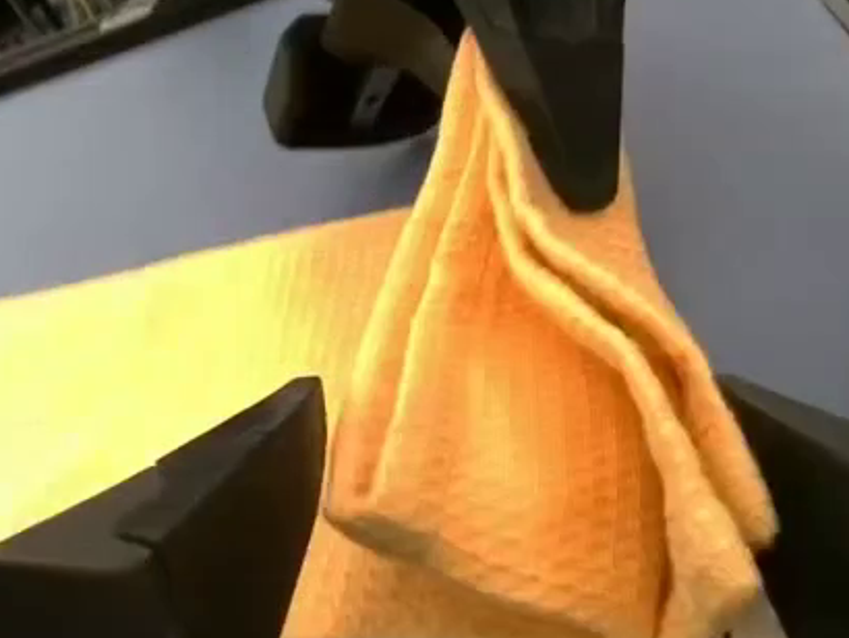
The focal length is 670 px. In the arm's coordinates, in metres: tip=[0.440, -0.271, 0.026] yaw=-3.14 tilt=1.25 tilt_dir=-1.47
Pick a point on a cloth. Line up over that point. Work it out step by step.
Cloth: at (547, 520)
Where the gripper would land: (521, 444)
Error right in the picture ≈ 0.003 m
Error up in the picture ≈ -0.012 m
Picture right, in the arm's axes = (cos(yaw), sin(yaw)) = (cos(-3.14), sin(-3.14)) = (-1.000, -0.002)
Picture up, in the arm's axes = (-sin(yaw), cos(yaw)) = (0.002, -1.000)
Move = error right × picture right + error up × picture up = 0.003 × (-1.000, -0.002) + (-0.012) × (0.002, -1.000) = (-0.003, 0.012) m
New position = tip + move = (0.440, -0.271) + (-0.003, 0.012) = (0.437, -0.259) m
Length of the move = √((-0.003)² + 0.012²) = 0.012 m
Lined up before the move (within 0.02 m)? 0.012 < 0.02, so yes
